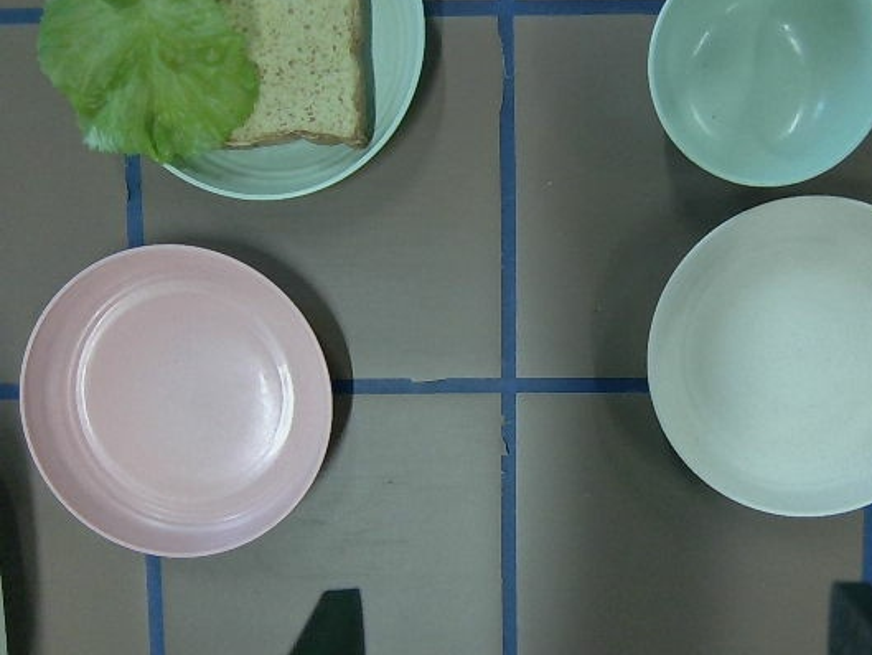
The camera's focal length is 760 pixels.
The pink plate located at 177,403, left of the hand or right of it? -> Pretty sure it's left.
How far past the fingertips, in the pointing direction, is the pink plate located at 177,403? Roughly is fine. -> 34 centimeters forward.
